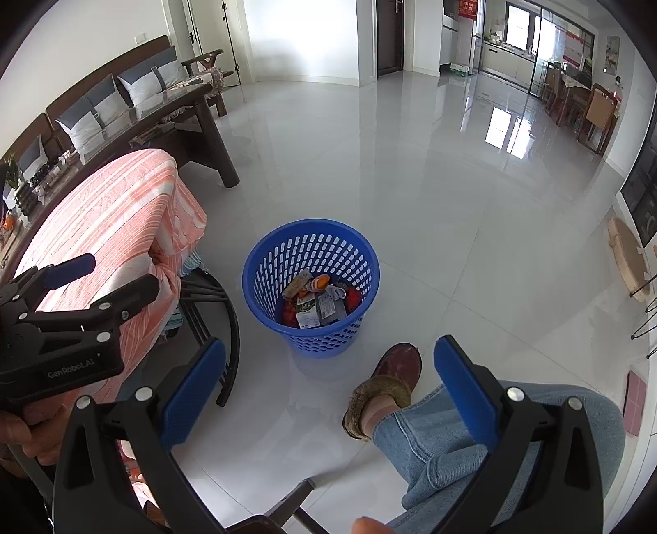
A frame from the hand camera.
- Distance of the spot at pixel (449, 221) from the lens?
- 33 inches
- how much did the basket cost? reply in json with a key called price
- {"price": "can't tell from the photo"}
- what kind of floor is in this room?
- it's a shiny, light-colored tile floor.
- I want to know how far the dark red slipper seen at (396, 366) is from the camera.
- 21 inches
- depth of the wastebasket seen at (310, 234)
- 22 inches
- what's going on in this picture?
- a wide-angle view of a home interior shows a blue plastic basket of assorted items on the floor, with a person's leg in jeans and black gripper parts with blue pads in the foreground.
